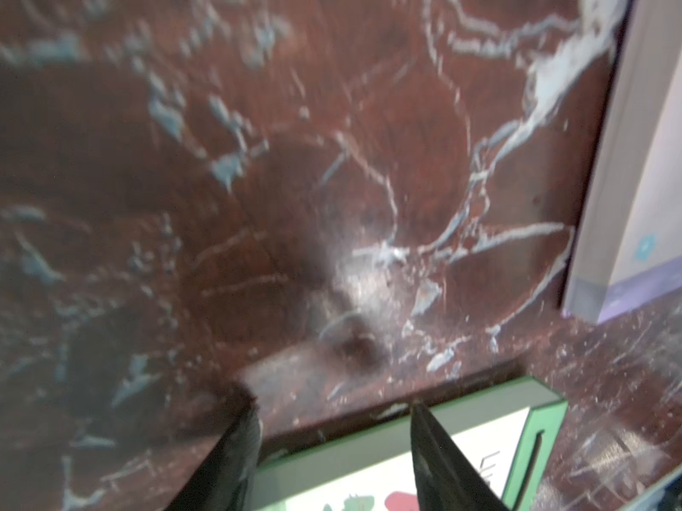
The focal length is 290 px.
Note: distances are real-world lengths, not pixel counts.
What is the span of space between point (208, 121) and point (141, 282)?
4.0cm

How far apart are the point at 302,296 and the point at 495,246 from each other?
7.3cm

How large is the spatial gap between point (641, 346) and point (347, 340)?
20.1cm

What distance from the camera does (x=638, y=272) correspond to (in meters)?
0.12

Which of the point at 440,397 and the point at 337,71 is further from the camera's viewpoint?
the point at 440,397

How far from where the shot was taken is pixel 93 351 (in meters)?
0.07

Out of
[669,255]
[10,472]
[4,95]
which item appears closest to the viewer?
[4,95]

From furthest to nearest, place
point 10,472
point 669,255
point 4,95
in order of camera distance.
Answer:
point 669,255, point 10,472, point 4,95

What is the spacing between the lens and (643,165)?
97 mm

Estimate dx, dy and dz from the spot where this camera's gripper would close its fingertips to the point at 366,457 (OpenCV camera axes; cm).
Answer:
(1.2, 1.9, 1.0)

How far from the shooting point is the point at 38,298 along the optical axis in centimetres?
6.3

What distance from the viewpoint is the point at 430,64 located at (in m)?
0.07

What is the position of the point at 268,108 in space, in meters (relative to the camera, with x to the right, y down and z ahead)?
(-0.017, -0.032, 0.066)

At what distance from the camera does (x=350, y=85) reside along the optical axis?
7.0cm

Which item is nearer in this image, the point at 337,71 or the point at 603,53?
the point at 337,71

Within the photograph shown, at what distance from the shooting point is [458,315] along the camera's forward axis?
113 millimetres

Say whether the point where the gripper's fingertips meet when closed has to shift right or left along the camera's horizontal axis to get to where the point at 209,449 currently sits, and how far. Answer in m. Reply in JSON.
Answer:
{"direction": "left", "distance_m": 0.041}

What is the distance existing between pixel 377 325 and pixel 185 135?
0.08 meters

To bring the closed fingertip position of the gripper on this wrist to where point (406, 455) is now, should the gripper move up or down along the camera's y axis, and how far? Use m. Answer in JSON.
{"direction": "down", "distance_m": 0.019}

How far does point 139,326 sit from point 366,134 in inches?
2.98

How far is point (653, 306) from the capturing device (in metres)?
0.17

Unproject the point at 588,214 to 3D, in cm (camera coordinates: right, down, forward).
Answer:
(9.6, -1.5, 11.3)

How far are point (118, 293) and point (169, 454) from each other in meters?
0.06

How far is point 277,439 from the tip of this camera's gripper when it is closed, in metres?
0.03

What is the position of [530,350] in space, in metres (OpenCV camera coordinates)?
(0.090, 0.043, 0.139)

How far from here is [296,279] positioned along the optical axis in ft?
0.27

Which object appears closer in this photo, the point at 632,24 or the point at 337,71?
the point at 337,71
